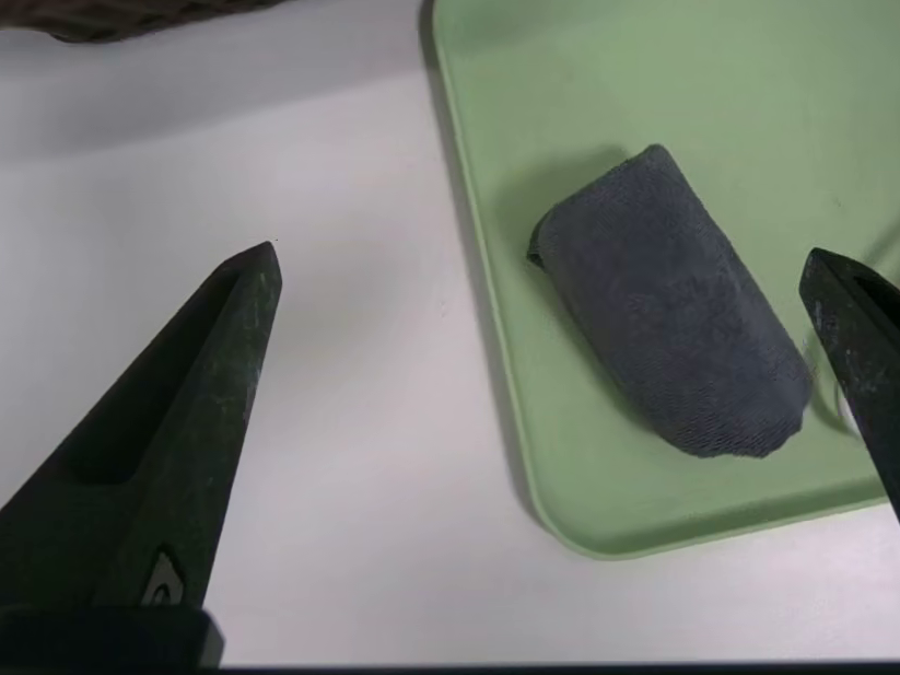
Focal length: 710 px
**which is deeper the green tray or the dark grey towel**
The green tray.

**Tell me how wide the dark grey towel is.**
6.5 cm.

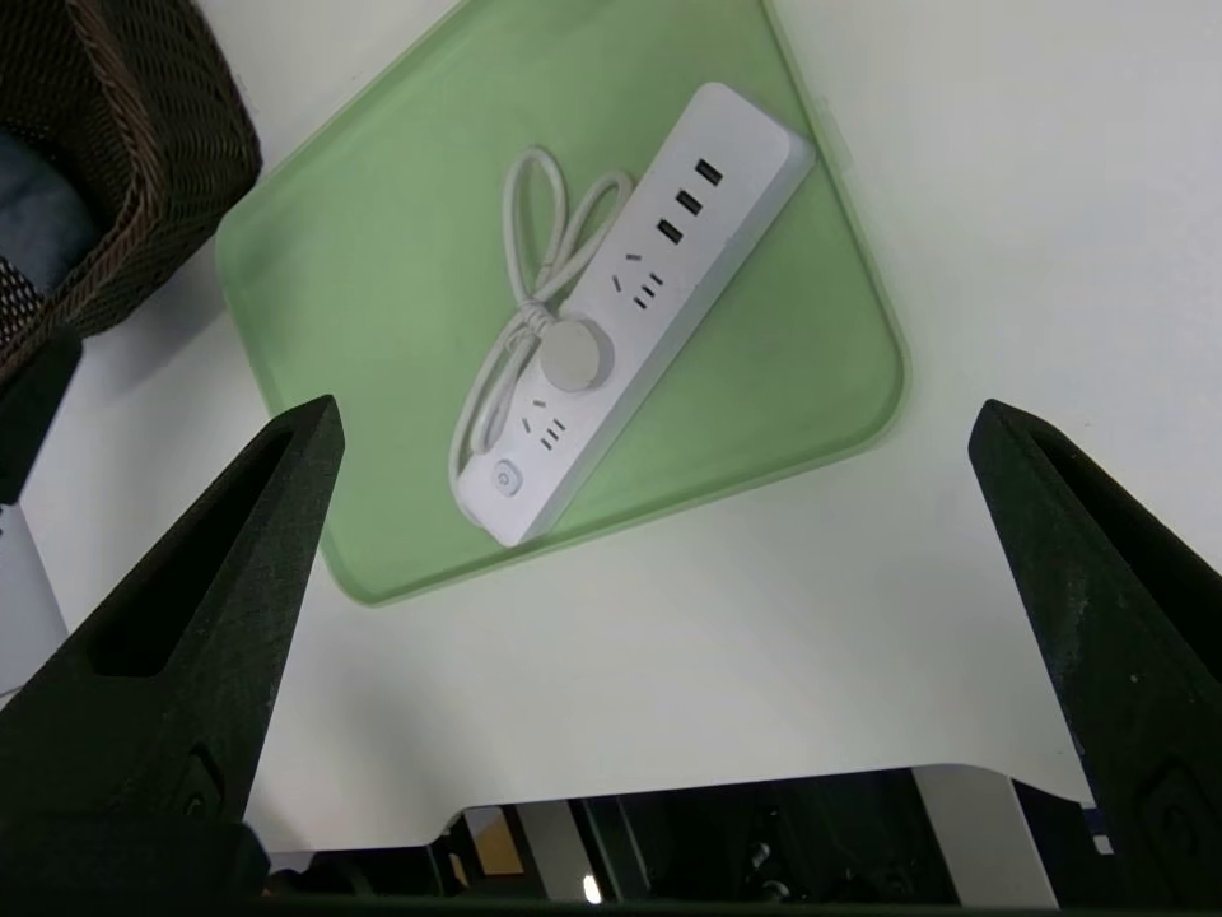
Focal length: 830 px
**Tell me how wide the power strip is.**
5.4 cm.

